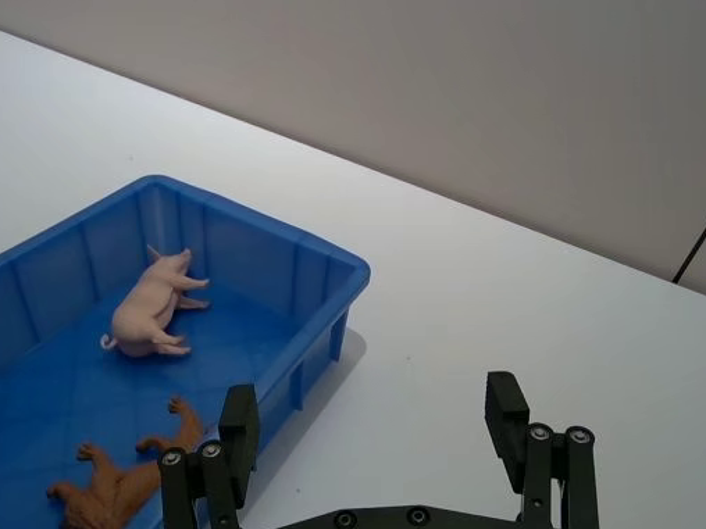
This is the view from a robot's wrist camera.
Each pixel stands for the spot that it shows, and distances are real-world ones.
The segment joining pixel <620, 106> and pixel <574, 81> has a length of 4.3 centimeters.
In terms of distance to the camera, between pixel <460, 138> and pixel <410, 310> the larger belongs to pixel <460, 138>.
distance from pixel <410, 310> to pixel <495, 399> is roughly 26.2 centimeters
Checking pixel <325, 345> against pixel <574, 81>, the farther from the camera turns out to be pixel <574, 81>.
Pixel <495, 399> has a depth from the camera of 16.7 centimeters.
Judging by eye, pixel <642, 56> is 41.9 centimeters from the camera.
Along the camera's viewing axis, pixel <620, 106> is 44.5 centimeters out.
